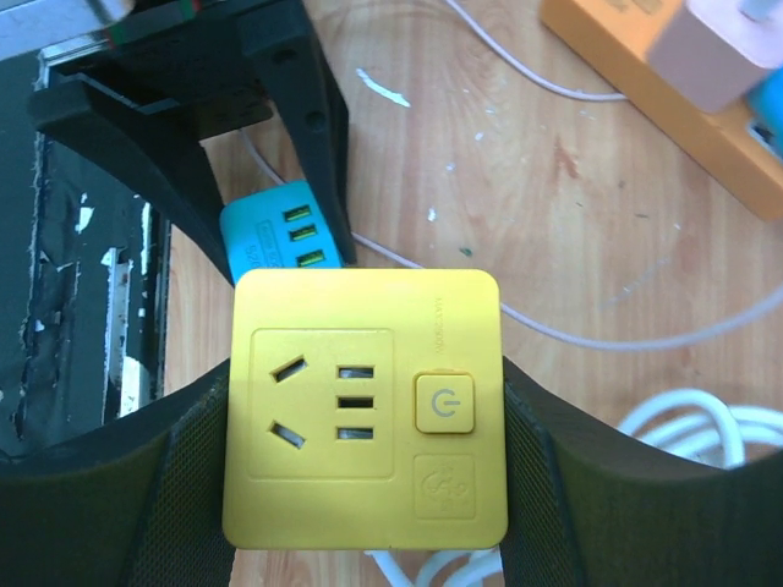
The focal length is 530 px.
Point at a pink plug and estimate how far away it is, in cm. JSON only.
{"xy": [727, 43], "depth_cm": 18.5}
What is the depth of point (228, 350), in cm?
27.0
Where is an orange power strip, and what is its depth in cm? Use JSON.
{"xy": [612, 29], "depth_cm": 23.0}
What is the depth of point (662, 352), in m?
0.25
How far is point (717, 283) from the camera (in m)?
0.25
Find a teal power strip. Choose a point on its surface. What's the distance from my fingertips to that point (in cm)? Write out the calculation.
Where the fingertips would meet: at (371, 360), depth ≈ 14.9 cm
Teal power strip: at (277, 232), depth ≈ 23.8 cm
Ahead = object depth - fingertip depth = 23.8 - 14.9 = 8.9 cm
Right of the fingertips ≈ -4.6 cm
Down from the fingertips ≈ -4.6 cm
Distance = √(ahead² + right² + down²) = √(8.9² + (-4.6)² + (-4.6)²) = 11.0 cm
